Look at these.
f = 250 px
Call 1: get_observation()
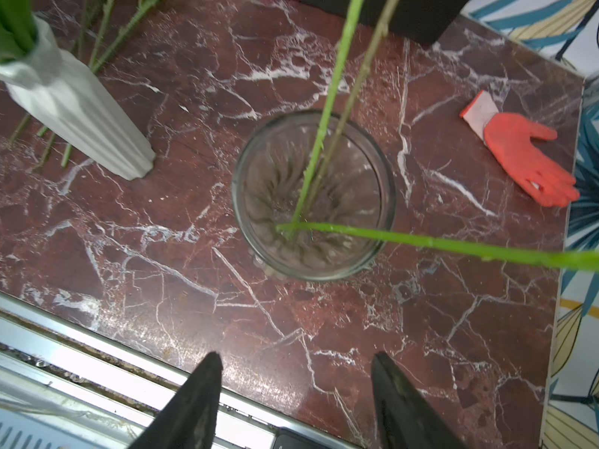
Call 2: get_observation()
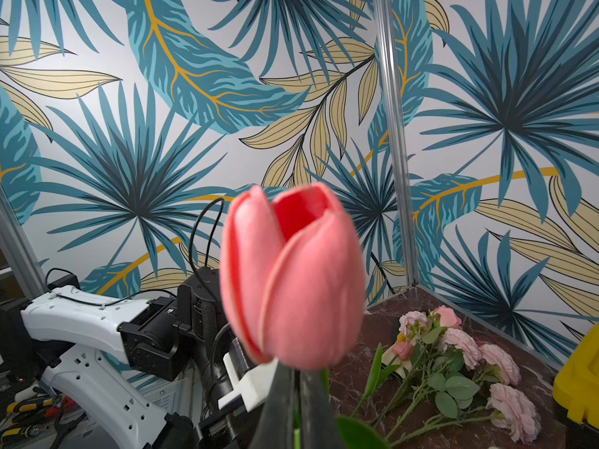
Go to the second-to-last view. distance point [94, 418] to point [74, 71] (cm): 34
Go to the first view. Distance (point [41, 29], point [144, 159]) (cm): 16
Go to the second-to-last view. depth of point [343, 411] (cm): 33
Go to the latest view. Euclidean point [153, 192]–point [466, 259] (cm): 84
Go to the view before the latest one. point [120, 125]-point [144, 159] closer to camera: point [120, 125]
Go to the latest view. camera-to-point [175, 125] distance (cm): 61
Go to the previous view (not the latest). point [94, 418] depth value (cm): 28
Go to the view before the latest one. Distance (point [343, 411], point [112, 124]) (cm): 41
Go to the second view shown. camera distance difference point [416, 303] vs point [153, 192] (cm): 18
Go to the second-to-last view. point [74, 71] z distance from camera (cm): 20
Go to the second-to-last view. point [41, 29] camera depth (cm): 17
